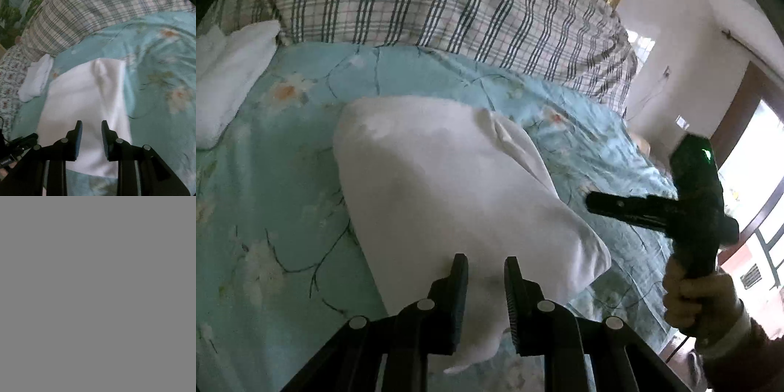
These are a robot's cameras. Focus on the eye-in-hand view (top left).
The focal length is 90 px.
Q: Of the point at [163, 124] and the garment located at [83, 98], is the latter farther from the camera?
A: yep
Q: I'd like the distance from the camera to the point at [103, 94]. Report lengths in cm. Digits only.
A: 19.2
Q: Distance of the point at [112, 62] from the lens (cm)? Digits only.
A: 21.0
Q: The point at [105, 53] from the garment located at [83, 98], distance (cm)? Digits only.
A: 21.0
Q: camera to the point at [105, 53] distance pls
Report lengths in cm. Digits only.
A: 31.9
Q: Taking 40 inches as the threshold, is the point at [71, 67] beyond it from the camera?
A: nope
